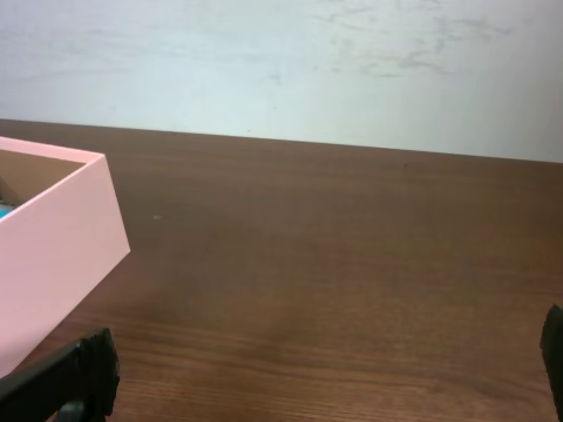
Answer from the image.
The camera depth at the spot at pixel (494, 397) is 255 mm.
The estimated distance from the spot at pixel (154, 150) to the spot at pixel (89, 249) is 279 mm.
The estimated depth of the spot at pixel (154, 150) from the camera is 575 mm.
Between the spot at pixel (89, 249) and the spot at pixel (384, 100), the one lying at greater depth is the spot at pixel (384, 100).
The spot at pixel (544, 58) is more remote from the camera than the spot at pixel (175, 328) by 200 mm.
